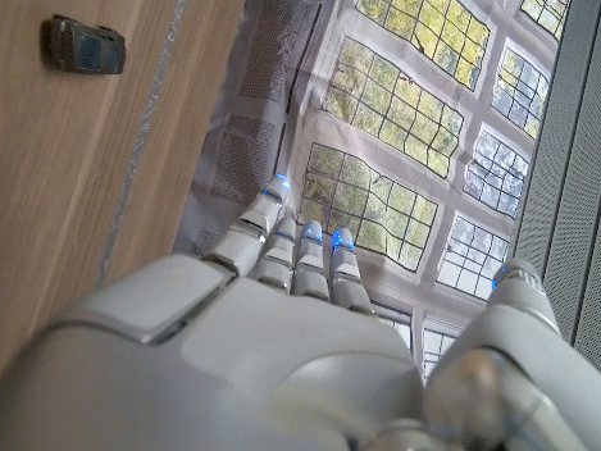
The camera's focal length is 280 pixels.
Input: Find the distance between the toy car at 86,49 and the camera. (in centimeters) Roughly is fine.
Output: 19cm.
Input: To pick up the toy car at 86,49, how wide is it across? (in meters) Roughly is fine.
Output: 0.03m.
